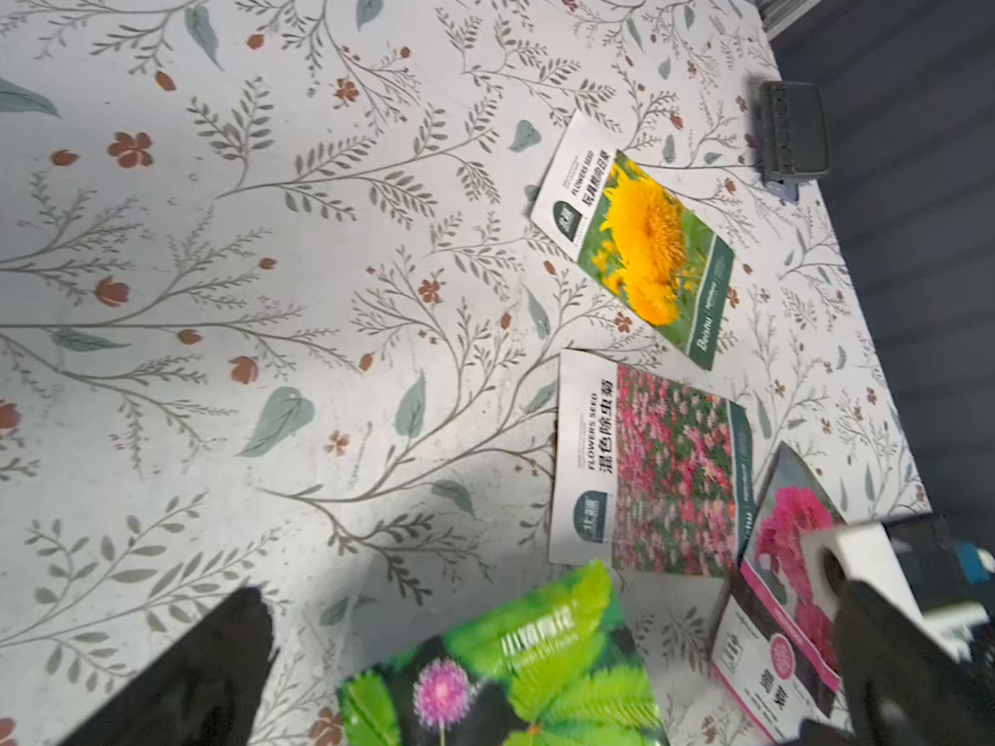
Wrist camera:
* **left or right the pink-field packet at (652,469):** Right
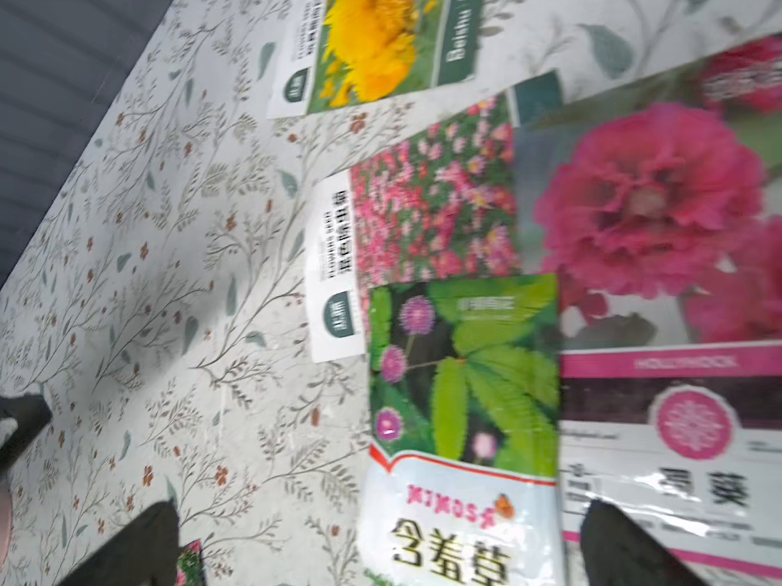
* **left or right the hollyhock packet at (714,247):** Right
